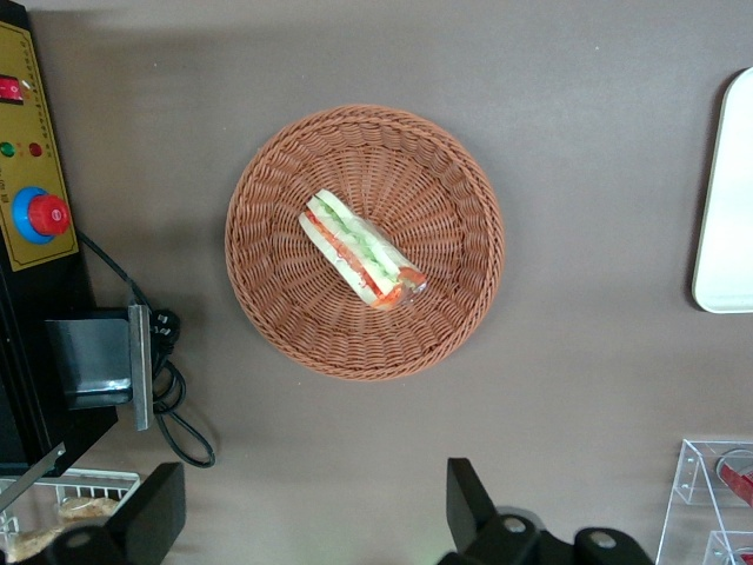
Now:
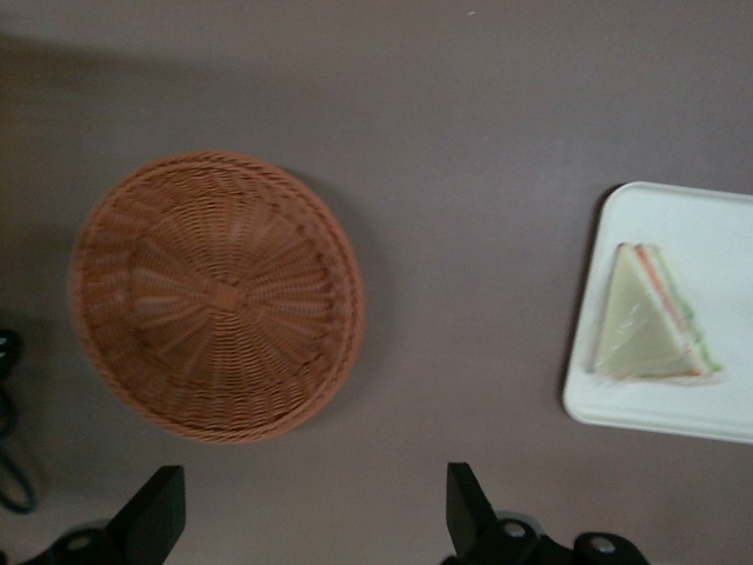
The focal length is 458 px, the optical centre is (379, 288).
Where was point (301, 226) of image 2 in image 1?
[427, 167]
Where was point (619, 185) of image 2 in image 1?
[740, 72]
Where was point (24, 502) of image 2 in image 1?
[205, 457]
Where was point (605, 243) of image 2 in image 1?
[728, 133]
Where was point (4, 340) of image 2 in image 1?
[166, 319]
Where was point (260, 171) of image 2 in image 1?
[392, 117]
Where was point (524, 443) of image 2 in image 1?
[655, 342]
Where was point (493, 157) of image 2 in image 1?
[606, 66]
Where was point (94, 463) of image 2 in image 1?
[259, 417]
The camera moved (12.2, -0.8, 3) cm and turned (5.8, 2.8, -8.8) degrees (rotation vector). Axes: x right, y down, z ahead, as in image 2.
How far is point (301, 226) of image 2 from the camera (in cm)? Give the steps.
Same point in image 1: (427, 167)
Lens distortion: small
Without the rotation = (427, 167) rotated by (-5.8, -2.8, 8.8) degrees = (418, 223)
Parallax in x = 418 − 301 = 117 px
Pixels from centre = 418 − 379 = 39 px
Depth = (focal length × move right − pixels from centre × move ahead) ÷ parallax = (458 × 12.2 − 39 × 3) ÷ 117 = (5587.6 − 117) ÷ 117 = 5470.6 ÷ 117 = 46.8 cm
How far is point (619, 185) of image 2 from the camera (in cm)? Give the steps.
Same point in image 1: (740, 72)
Lens distortion: small
Without the rotation = (740, 72) rotated by (-5.8, -2.8, 8.8) degrees = (717, 184)
Parallax in x = 717 − 619 = 98 px
Pixels from centre = 717 − 379 = 338 px
Depth = (focal length × move right − pixels from centre × move ahead) ÷ parallax = (458 × 12.2 − 338 × 3) ÷ 98 = (5587.6 − 1014) ÷ 98 = 4573.6 ÷ 98 = 46.7 cm
